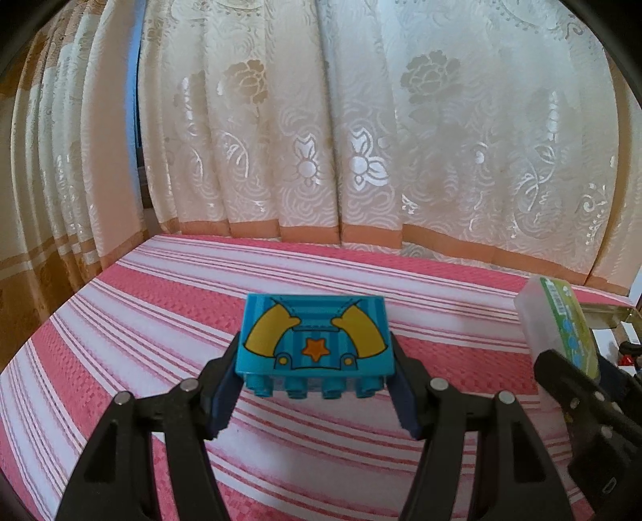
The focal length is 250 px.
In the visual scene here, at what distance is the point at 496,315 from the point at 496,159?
7.84 inches

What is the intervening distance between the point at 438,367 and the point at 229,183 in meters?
0.375

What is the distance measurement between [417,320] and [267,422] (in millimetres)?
173

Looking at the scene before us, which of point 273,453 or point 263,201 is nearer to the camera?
point 273,453

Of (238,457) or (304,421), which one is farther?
(304,421)

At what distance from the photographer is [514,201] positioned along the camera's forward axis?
258 mm

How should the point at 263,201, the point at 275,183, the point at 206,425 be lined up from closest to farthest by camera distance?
the point at 206,425
the point at 275,183
the point at 263,201

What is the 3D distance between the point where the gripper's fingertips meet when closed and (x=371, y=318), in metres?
0.041

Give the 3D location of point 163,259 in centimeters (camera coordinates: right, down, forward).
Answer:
(-24.9, -2.4, 35.2)

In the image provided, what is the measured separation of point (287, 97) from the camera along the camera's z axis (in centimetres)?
25.1

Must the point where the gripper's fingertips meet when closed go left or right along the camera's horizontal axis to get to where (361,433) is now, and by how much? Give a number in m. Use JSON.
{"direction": "right", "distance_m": 0.032}

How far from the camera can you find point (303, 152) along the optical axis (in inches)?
11.69

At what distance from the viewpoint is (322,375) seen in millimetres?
87

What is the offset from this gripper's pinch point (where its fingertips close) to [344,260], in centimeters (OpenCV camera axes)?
(4.2, -5.3, 20.6)

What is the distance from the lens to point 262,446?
0.130 metres

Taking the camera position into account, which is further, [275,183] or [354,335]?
[275,183]

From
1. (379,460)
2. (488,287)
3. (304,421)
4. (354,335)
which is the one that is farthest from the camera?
(488,287)

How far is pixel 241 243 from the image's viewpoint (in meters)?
0.392

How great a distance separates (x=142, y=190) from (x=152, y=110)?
182 mm

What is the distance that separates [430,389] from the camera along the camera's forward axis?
0.234ft

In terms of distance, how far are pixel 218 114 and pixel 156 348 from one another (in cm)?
32.8

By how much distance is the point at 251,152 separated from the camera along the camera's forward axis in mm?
325

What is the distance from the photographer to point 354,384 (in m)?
0.091

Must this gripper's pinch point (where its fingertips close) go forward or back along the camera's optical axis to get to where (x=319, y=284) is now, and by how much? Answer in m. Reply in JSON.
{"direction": "forward", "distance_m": 0.161}

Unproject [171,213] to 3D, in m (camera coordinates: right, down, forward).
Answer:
(-0.292, -0.124, 0.432)

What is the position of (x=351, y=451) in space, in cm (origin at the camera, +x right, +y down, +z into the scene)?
(2.4, 11.4, 12.7)

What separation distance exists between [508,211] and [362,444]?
0.355 m
